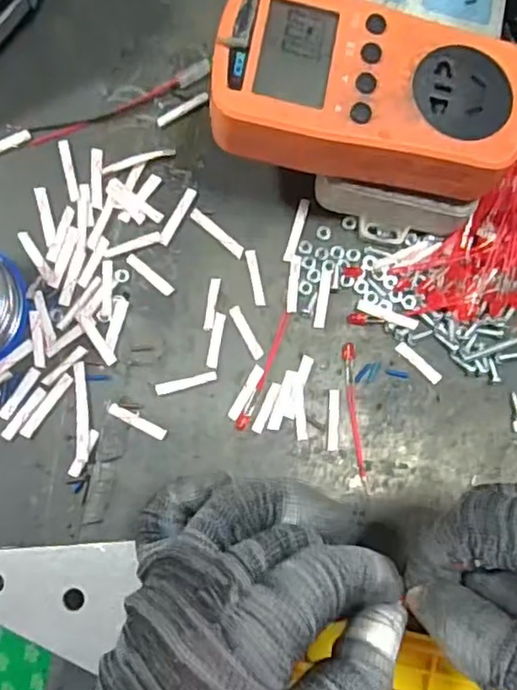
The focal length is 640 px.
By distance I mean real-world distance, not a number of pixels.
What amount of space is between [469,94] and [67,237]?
197 mm

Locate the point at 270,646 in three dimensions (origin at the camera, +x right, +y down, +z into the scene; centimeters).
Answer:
(0.3, 8.7, 17.6)

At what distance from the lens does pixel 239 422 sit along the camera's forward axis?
0.983 feet

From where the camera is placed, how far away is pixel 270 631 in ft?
0.58

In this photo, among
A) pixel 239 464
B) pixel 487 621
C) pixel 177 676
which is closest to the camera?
pixel 177 676

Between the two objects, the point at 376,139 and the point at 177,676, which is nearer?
the point at 177,676

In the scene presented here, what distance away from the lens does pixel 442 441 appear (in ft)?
1.00

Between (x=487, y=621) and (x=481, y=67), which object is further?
(x=481, y=67)

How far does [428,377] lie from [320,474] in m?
0.07

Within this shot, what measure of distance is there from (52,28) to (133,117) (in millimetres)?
65

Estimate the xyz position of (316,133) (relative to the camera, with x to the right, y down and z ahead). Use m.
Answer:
(0.023, -0.082, 0.258)

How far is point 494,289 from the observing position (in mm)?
313

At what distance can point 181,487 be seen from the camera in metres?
0.26

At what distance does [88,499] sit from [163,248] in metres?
0.13

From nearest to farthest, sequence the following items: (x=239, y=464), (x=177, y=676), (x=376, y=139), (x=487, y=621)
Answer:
(x=177, y=676) < (x=487, y=621) < (x=376, y=139) < (x=239, y=464)

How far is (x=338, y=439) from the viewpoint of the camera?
302 mm

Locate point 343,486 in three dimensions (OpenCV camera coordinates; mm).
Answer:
(41, 68, 297)

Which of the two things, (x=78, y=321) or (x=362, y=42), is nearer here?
(x=362, y=42)

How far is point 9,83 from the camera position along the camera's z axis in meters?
0.35

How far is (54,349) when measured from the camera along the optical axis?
0.31 m

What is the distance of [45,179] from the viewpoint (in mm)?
331

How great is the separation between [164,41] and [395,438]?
0.24 metres

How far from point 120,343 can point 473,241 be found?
0.18 meters
